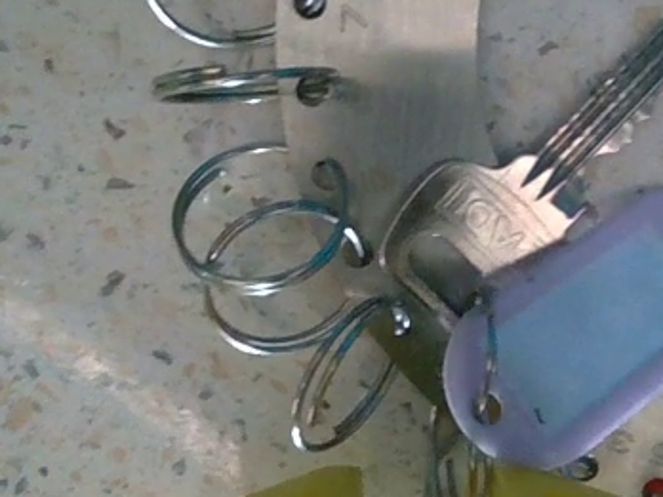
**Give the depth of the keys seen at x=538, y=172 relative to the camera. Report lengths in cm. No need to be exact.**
Somewhere near 10 centimeters.

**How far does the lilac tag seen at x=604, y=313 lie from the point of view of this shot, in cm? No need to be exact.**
The lilac tag seen at x=604, y=313 sits about 10 centimeters away.

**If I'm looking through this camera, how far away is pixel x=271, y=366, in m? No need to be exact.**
The camera is 0.11 meters from pixel x=271, y=366.

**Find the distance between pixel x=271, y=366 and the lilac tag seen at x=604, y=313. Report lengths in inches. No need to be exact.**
~2 inches

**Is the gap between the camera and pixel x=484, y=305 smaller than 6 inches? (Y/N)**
Y.

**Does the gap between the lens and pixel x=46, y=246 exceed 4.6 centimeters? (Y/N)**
Y.

